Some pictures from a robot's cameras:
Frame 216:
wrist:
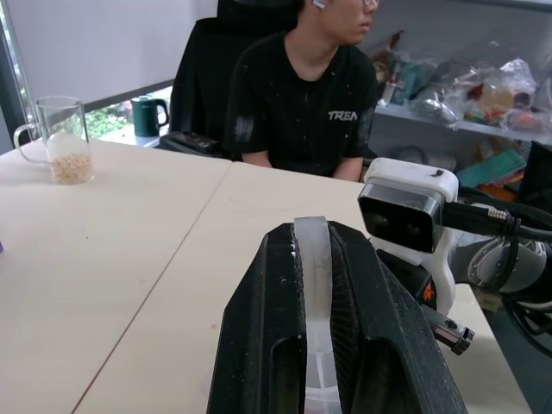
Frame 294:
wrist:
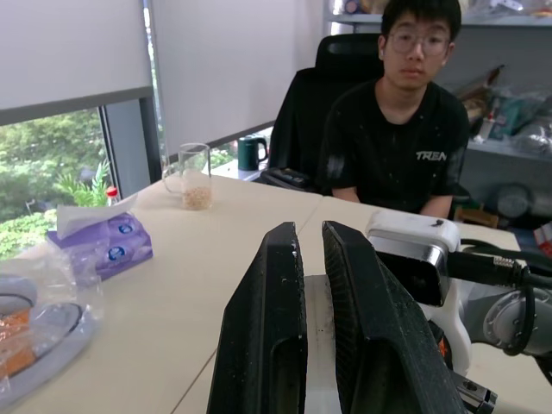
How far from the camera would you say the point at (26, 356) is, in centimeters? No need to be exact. 33 centimetres.
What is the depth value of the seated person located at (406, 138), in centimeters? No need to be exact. 94 centimetres.
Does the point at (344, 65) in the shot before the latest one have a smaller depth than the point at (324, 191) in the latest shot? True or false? True.
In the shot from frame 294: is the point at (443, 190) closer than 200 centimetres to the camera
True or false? True.
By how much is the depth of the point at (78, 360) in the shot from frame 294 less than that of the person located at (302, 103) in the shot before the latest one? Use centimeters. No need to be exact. 54 centimetres.
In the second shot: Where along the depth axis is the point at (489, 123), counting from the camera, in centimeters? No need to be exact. 143 centimetres.
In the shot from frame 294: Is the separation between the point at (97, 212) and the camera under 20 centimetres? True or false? False.
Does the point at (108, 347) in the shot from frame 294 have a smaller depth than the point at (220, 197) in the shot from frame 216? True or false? True.
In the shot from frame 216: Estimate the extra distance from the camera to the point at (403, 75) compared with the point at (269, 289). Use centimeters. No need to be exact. 139 centimetres.
